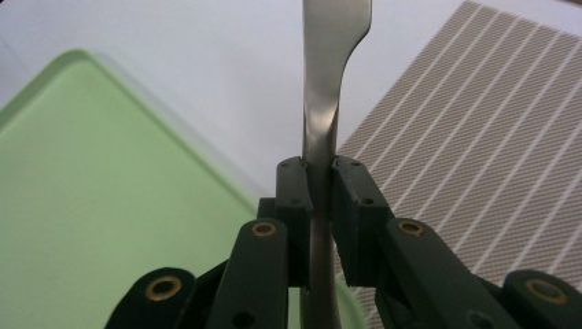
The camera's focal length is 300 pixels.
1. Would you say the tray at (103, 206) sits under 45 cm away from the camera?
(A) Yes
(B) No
A
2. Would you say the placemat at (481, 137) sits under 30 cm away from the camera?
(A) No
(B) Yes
B
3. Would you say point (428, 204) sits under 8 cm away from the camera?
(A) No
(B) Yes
A
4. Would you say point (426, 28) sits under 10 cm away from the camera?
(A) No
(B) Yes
A
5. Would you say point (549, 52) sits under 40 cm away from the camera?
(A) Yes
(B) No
A
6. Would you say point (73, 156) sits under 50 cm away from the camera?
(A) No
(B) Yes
B
